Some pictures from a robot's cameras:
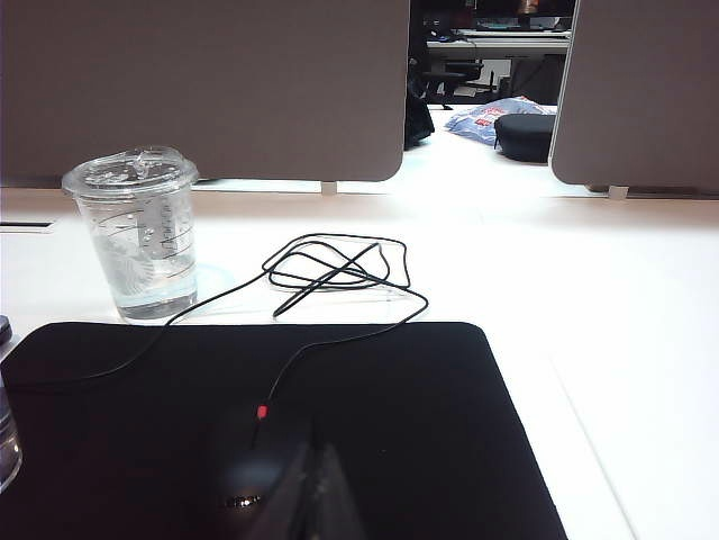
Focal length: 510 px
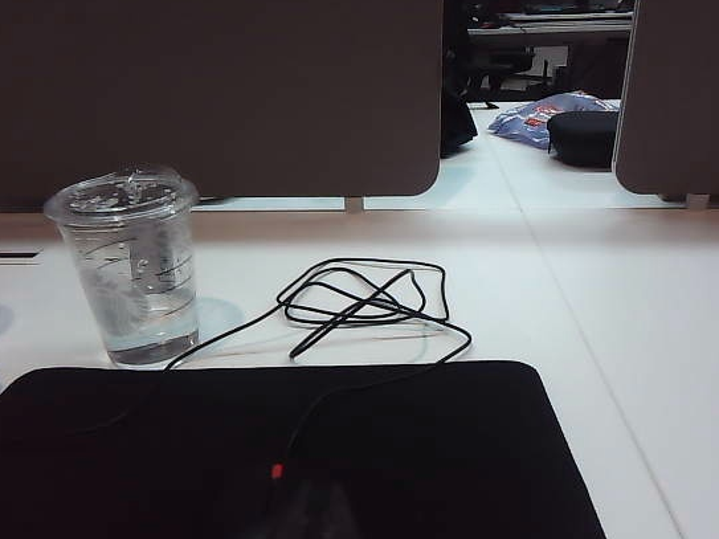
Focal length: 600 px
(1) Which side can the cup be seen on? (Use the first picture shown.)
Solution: left
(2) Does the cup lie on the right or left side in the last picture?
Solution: left
